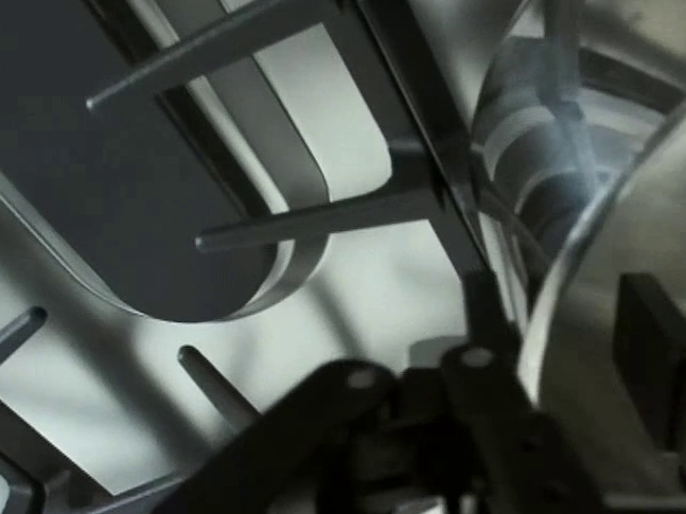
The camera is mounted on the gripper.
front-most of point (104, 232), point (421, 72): point (421, 72)
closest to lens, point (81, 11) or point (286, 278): point (81, 11)
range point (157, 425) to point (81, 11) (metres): 0.254
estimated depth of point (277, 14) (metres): 0.208
